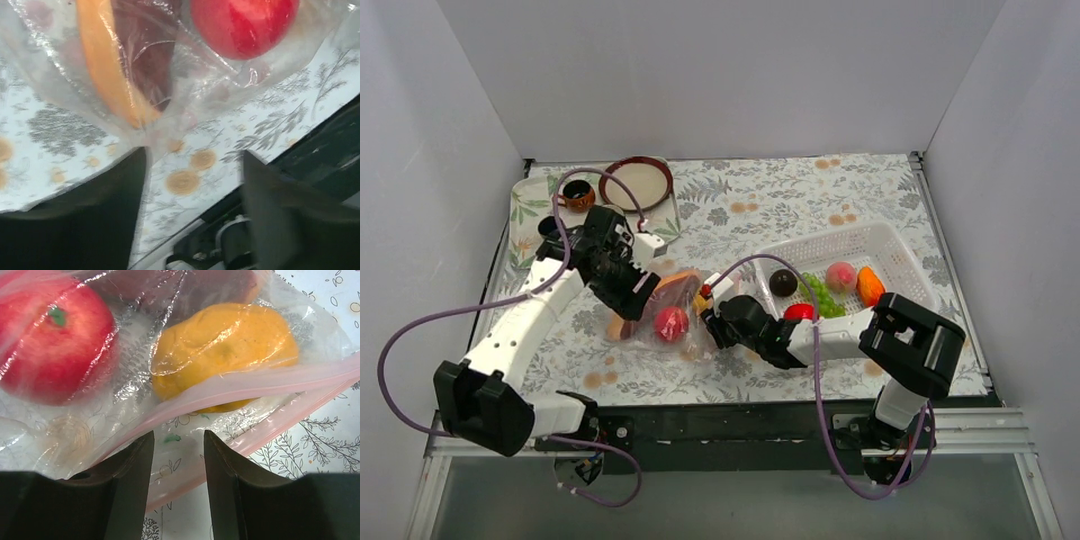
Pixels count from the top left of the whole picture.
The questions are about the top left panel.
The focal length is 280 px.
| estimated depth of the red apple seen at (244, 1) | 16.3 cm |
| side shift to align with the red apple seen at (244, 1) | right by 2.9 cm |
